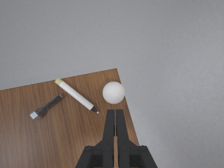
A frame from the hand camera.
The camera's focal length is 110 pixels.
What distance separates the spot at pixel (81,51) from the camera?
A) 201 centimetres
B) 109 centimetres
C) 370 centimetres
D) 59 centimetres
Answer:
B
Less than 230 centimetres between the lens and the spot at pixel (154,139)?
A) Yes
B) No
Answer:
A
Now find how far the marker near (75,95) is from the spot at pixel (154,139).
A) 360 centimetres
B) 198 centimetres
C) 109 centimetres
Answer:
C
What's the depth to the bolt near (38,113)?
A) 12 centimetres
B) 29 centimetres
C) 8 centimetres
D) 19 centimetres
Answer:
D
Please compare the spot at pixel (114,69) and the ball near (113,92) and say which is nearer to the camera.
A) the spot at pixel (114,69)
B) the ball near (113,92)
Answer:
B
